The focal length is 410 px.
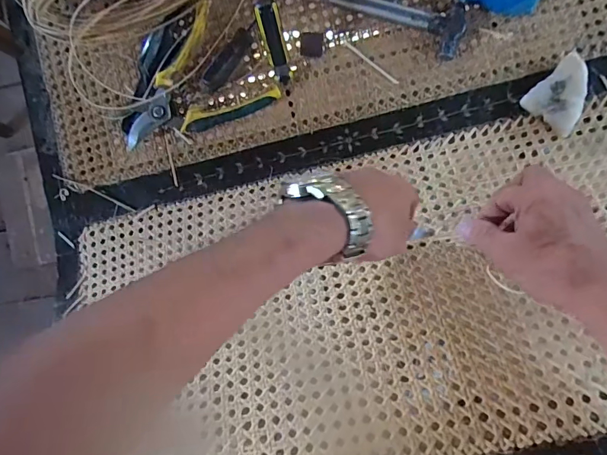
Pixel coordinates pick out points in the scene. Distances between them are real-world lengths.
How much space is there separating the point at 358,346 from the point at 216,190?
246mm

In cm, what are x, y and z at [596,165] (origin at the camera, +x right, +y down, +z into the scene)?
(29.0, -6.1, 41.0)

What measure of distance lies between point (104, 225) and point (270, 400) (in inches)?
11.64

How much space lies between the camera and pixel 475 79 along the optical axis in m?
0.453

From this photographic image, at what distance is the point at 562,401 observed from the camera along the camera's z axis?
31.6 centimetres

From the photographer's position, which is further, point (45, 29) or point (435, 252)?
point (45, 29)

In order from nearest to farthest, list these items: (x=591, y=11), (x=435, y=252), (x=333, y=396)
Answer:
(x=333, y=396) < (x=435, y=252) < (x=591, y=11)

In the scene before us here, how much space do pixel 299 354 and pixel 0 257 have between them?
5.766ft

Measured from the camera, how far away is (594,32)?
0.442m

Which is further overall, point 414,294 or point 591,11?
point 591,11

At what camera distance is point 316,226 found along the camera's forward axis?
0.259 metres

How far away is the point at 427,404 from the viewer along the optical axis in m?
0.335

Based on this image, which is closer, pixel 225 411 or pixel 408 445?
pixel 408 445

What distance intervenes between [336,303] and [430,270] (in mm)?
94

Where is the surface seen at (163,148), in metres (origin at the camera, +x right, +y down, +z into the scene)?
(-0.167, -0.095, 0.494)

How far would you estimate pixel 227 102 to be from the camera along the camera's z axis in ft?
1.593

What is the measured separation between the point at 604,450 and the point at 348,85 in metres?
0.404

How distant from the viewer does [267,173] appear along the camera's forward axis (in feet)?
1.577

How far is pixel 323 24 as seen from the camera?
477mm

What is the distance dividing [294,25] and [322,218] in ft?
1.043

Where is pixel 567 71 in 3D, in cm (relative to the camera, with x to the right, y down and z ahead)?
(27.1, -16.0, 42.4)

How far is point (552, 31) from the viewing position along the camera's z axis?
444mm

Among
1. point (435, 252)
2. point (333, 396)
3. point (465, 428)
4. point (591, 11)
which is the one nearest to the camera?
point (465, 428)
